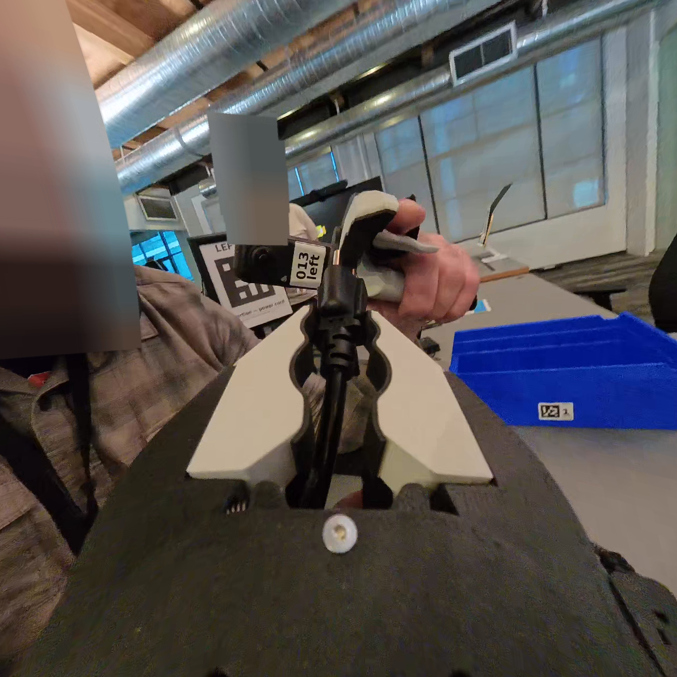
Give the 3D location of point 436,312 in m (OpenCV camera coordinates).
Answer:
(0.075, -0.019, 0.216)

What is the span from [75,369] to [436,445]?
34.3 centimetres

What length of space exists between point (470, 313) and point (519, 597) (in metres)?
1.32

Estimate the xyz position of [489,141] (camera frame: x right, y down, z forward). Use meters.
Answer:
(2.229, -2.905, 4.190)

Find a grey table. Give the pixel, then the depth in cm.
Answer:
(604, 494), 31.2 cm

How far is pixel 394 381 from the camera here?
8.8 centimetres

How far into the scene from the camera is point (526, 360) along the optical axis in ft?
1.89

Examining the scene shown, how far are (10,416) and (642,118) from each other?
5.79 meters

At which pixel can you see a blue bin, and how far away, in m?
(564, 373), 0.381 m

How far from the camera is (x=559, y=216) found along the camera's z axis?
4.25 meters

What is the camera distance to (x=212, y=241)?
33.21 inches

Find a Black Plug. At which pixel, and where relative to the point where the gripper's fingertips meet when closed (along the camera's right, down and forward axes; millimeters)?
(340, 289), offset (1, -8, -21)

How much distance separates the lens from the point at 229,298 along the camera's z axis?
34.58 inches

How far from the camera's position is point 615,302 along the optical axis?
8.595 feet

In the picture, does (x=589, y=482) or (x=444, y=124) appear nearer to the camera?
(x=589, y=482)

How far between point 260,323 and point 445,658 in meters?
0.94

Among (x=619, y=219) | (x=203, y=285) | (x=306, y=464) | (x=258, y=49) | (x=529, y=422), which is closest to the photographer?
(x=306, y=464)

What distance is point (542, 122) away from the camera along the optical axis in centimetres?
395.5

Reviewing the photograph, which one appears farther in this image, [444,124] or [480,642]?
[444,124]

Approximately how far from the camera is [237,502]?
0.06 metres
